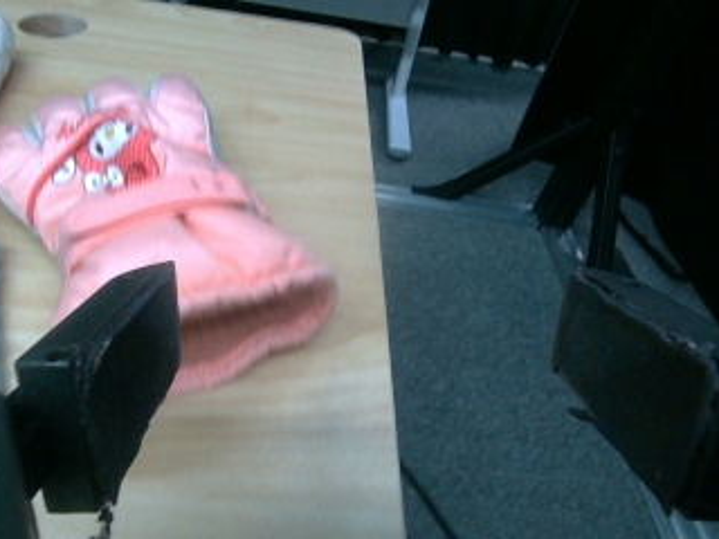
Given point <259, 185> and point <666, 459>, the farther one from the lens is point <259, 185>.
Between point <571, 183> and point <205, 510>, the distance is 1247 mm.
The camera is separated from point <205, 510> by 150 mm.
Checking point <279, 158> against point <571, 183>, the farther from the camera turns out to be point <571, 183>.
Along the viewing axis, point <452, 135> lies beyond point <295, 218> by 1320 mm.
distance from point <666, 459> to point <259, 185> is roughly 235 mm
The 3D distance between point <452, 135> and point <295, 218> comes to 1417 mm.
